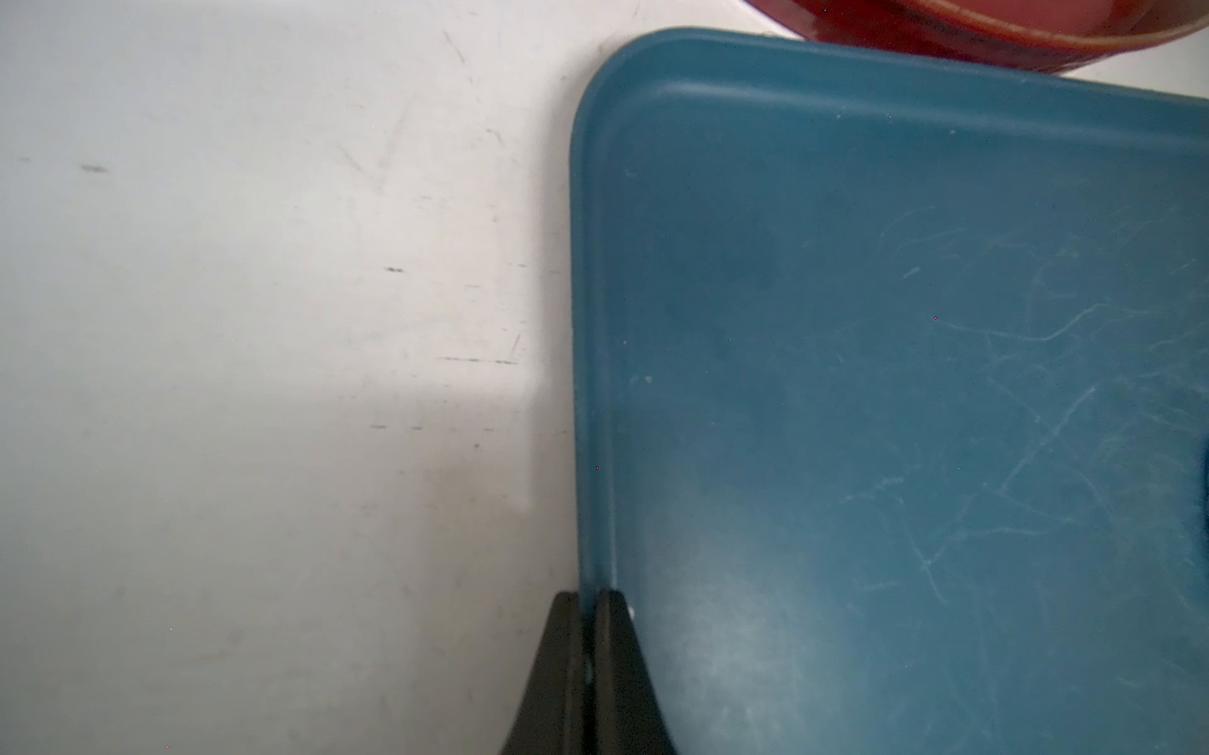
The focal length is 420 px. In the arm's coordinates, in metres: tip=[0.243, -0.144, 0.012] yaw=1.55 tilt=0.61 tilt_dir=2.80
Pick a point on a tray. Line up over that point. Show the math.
Tray: pixel (891, 281)
Where the gripper would land: (597, 608)
Gap right in the picture ≈ 0.083 m
Gap up in the picture ≈ 0.075 m
Picture right, in the arm's axes = (cos(yaw), sin(yaw)) = (cos(1.55), sin(1.55)) = (0.021, 1.000)
Picture up, in the arm's axes = (-sin(yaw), cos(yaw)) = (-1.000, 0.021)
Move = gap right * picture right + gap up * picture up = 0.083 * (0.021, 1.000) + 0.075 * (-1.000, 0.021) = (-0.073, 0.085) m
Target = tip + move = (0.243, -0.144) + (-0.073, 0.085) = (0.170, -0.059) m
Distance to move = sqrt((-0.073)^2 + 0.085^2) = 0.112 m
Lined up before moving (within 0.02 m)? 0.112 >= 0.02, so no
